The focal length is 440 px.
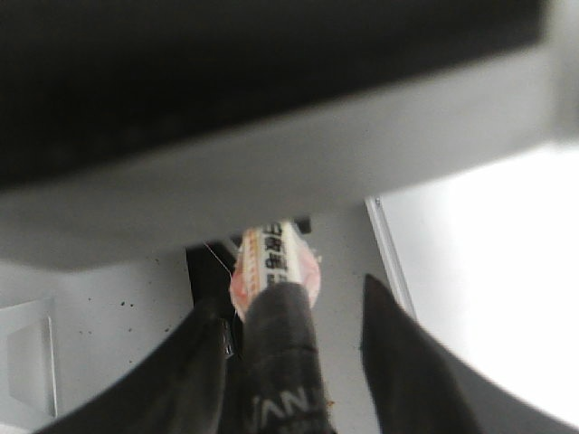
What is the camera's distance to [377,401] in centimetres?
10.1

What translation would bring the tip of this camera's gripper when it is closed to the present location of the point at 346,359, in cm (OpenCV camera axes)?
(13.7, 32.9, 94.1)

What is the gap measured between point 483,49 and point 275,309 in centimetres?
7.5

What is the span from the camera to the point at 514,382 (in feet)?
1.032

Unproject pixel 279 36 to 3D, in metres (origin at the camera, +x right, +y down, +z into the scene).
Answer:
(-0.001, -0.033, 0.087)

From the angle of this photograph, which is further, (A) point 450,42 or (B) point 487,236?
(B) point 487,236

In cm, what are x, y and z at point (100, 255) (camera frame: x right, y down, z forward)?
(-5.9, 1.5, 14.2)

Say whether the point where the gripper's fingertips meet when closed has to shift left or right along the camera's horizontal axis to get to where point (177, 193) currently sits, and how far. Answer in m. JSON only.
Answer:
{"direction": "left", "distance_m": 0.030}

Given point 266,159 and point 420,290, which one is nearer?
point 266,159

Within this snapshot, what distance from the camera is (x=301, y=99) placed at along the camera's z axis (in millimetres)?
91

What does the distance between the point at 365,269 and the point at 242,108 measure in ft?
3.465

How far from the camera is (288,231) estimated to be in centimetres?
14.3

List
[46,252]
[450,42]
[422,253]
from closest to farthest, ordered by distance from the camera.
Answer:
[450,42] → [46,252] → [422,253]

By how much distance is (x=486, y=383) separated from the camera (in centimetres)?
7.3

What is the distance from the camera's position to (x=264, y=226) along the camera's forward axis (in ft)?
0.458

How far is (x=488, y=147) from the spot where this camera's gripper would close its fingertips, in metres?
0.070

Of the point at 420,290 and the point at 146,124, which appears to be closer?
the point at 146,124

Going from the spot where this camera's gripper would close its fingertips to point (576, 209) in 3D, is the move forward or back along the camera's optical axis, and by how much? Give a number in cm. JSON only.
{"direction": "forward", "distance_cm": 15.9}

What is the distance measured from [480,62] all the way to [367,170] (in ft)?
0.122

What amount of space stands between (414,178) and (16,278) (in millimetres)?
497

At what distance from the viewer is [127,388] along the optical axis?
74 mm

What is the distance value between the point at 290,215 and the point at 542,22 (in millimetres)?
79

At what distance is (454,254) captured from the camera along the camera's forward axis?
352 millimetres

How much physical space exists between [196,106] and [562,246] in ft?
0.901

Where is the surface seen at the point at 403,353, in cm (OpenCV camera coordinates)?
(2.2, 2.7, 8.3)

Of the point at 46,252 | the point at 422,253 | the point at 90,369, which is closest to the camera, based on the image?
the point at 46,252

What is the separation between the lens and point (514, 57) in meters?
0.093
